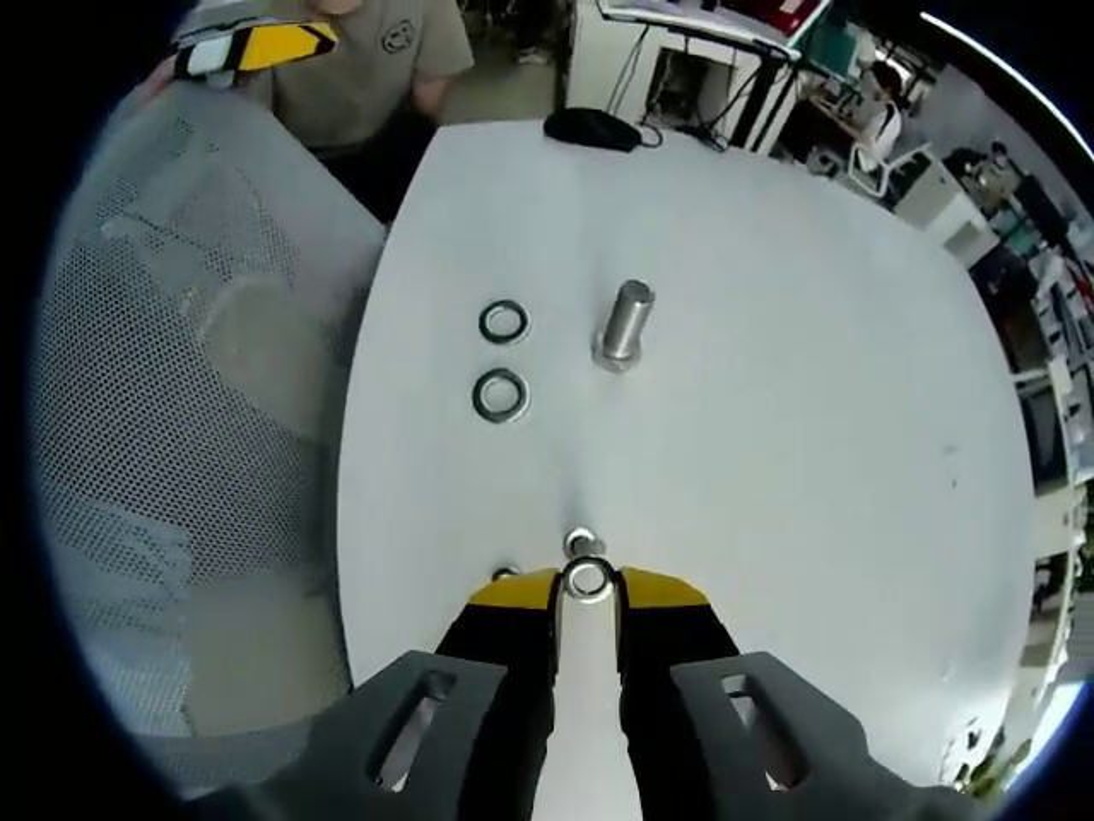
Input: Any idea how wide the small steel washer at (x=499, y=307) is? Round it.
Output: approx. 3 cm
